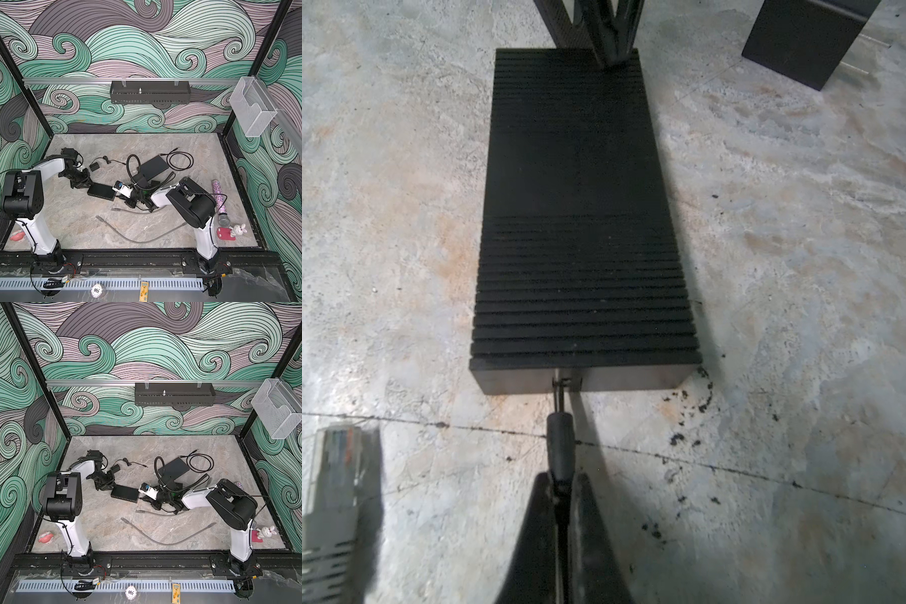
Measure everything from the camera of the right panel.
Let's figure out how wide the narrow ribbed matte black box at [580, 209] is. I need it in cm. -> 6.5 cm.
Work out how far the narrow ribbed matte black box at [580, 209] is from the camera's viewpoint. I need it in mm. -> 119 mm.
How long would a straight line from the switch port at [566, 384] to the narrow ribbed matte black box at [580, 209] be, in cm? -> 5.6 cm.
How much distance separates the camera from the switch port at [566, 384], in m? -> 0.107 m.
